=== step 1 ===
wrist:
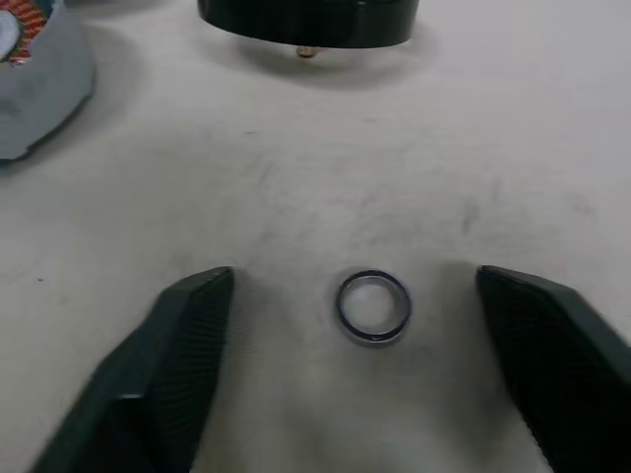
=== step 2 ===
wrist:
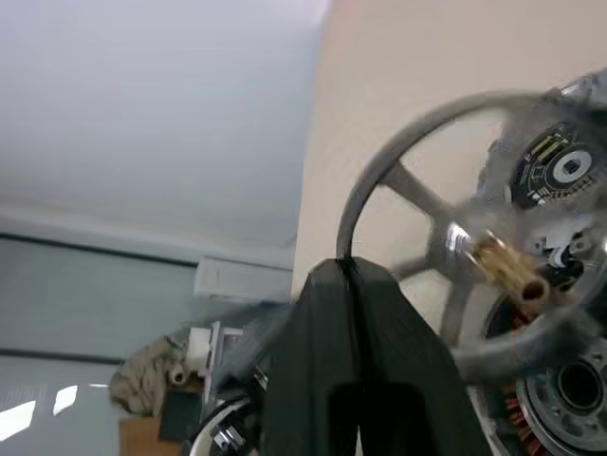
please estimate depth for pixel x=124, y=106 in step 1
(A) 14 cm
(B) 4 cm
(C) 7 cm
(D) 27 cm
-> A
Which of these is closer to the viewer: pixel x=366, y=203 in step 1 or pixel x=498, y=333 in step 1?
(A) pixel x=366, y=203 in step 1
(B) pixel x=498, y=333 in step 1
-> B
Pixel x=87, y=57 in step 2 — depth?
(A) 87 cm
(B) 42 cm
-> A
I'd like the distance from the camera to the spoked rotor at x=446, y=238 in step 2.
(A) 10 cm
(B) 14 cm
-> A
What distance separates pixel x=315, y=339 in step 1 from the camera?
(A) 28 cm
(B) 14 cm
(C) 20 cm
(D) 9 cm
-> D
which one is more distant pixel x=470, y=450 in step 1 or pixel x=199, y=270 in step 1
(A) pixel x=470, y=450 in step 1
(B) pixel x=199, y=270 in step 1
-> B
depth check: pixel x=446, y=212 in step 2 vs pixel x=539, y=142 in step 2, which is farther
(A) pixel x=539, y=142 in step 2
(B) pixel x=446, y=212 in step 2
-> A
